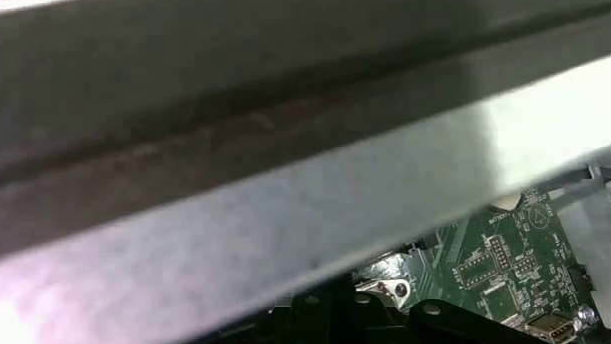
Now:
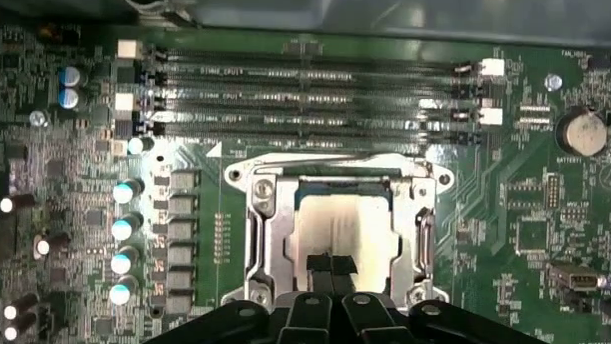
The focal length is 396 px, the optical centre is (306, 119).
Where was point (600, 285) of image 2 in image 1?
[578, 329]
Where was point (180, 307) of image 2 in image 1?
out of view
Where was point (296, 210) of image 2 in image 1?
out of view
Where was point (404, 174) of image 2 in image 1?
hidden
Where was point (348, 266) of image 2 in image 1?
out of view
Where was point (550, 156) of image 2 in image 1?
[483, 221]
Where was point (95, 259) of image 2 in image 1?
out of view
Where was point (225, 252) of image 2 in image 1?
out of view
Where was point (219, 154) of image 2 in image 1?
out of view
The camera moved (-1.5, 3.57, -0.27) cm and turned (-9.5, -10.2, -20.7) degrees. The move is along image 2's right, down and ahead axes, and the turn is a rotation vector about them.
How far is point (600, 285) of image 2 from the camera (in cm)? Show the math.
In image 1: (578, 329)
Lens distortion: small
Corrected for the turn = (578, 329) rotated by (9.5, 10.2, 20.7) degrees = (573, 367)
Disparity in y = 367 - 285 = 82 px
Pixels from centre = 367 - 119 = 248 px
Depth = (focal length · move down - pixels from centre · move ahead) / disparity = (396 · 3.57 - 248 · (-0.27)) / 82 = (1413.72 - (-66.96)) / 82 = 1480.68 / 82 = 18.1 cm
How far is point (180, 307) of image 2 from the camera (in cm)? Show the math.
In image 1: out of view, so can't triangulate
Depth by eye ≈ 16.6 cm
